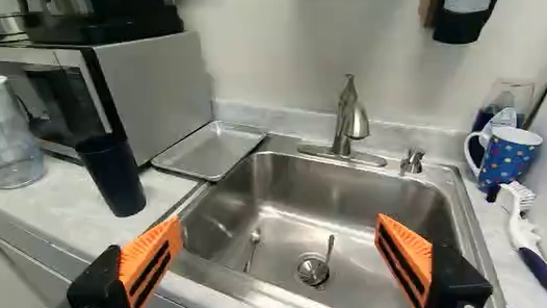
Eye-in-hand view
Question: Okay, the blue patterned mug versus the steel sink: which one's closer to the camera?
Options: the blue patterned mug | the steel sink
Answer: the blue patterned mug

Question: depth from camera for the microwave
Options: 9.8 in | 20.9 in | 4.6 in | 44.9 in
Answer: 20.9 in

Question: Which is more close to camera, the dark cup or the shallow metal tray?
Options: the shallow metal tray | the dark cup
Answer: the dark cup

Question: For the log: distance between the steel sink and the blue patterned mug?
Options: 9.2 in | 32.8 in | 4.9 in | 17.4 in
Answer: 17.4 in

